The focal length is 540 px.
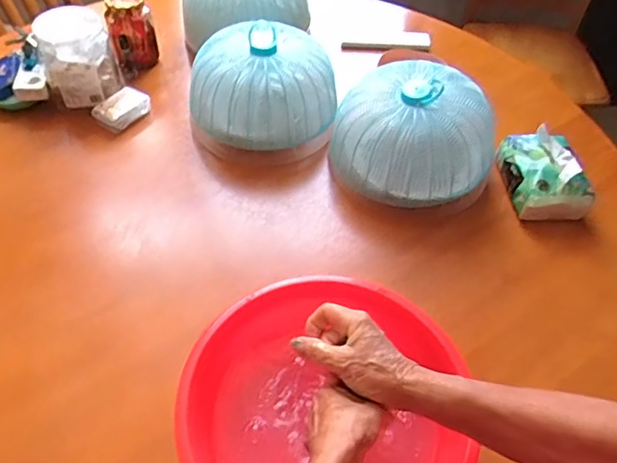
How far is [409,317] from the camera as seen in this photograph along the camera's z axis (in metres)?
0.578

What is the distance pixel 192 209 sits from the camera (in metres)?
0.762

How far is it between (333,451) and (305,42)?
0.664 m

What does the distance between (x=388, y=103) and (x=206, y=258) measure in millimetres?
332

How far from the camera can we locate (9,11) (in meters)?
1.247

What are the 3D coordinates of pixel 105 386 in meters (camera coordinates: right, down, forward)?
(-0.232, 0.177, 0.615)

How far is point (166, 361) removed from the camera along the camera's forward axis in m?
0.647

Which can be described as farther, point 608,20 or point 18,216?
point 608,20

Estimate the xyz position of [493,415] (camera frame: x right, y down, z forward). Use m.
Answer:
(0.144, 0.143, 0.419)

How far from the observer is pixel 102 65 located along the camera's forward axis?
2.813 feet

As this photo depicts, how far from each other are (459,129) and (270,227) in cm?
29.4

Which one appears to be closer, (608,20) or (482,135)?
(482,135)

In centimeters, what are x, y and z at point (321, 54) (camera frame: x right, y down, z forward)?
(2.0, -27.7, 84.2)

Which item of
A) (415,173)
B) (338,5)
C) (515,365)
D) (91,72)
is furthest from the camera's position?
(338,5)

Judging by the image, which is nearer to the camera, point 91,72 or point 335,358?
point 335,358

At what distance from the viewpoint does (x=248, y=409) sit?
545mm

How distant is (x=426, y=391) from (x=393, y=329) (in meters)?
0.144

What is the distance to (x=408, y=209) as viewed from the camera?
762mm

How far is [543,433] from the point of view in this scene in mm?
397

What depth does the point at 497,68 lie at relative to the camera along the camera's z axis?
1039 millimetres

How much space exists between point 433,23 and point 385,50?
0.516 feet

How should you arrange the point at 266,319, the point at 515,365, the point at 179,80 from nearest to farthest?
the point at 266,319, the point at 515,365, the point at 179,80

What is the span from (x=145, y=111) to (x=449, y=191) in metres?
0.507
